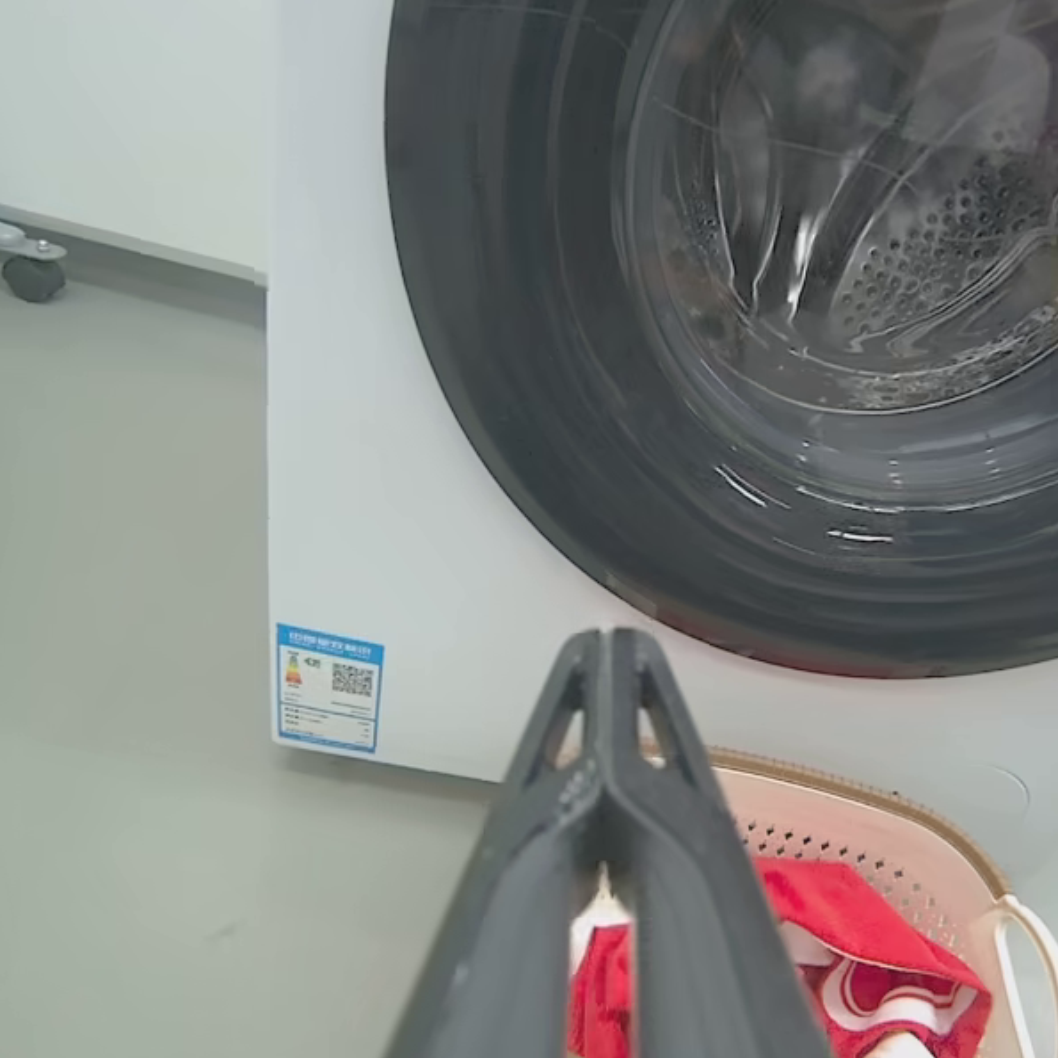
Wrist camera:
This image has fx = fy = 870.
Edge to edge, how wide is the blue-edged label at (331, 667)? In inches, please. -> roughly 2.8 in
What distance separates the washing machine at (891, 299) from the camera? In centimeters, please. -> Roughly 44.6 cm.
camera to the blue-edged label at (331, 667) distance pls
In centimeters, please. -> About 57.0 cm.
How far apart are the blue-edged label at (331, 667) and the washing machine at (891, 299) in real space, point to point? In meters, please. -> Around 0.401 m, point to point.
